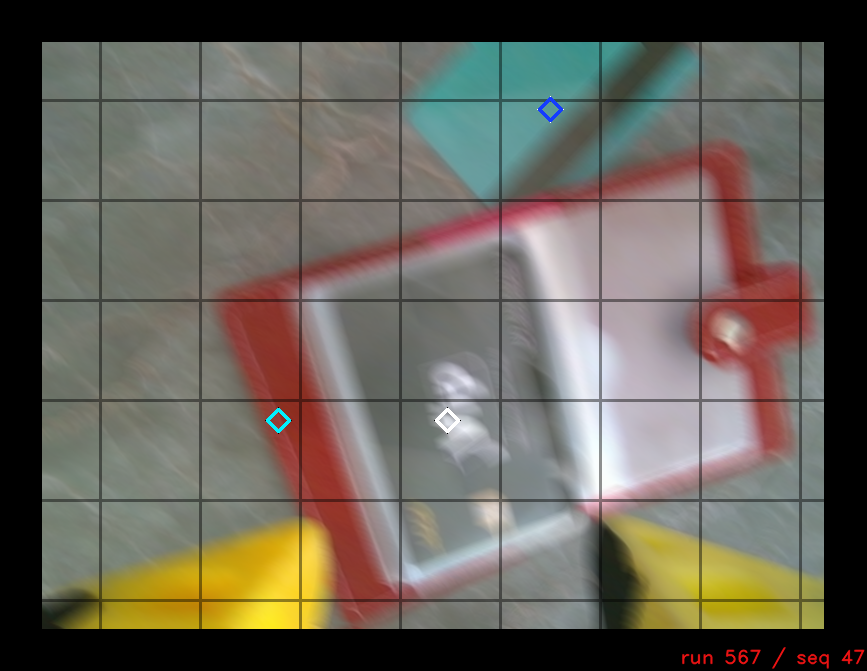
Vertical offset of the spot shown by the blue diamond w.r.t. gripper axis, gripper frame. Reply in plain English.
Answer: 7.2 centimeters up in the tool frame.
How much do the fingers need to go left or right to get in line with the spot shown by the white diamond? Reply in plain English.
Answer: Roughly 0.3 centimeters left.
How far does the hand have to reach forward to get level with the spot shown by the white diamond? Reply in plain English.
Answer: Something like 5.4 centimeters.
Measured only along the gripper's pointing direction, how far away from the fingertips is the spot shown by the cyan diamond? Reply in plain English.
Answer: 4.7 centimeters more.
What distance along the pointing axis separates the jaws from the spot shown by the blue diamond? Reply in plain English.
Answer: That'd be 10.1 centimeters.
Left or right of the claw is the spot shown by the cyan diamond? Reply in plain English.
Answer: I'm going with left.
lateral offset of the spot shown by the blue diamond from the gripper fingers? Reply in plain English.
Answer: 2.7 centimeters right, approximately.
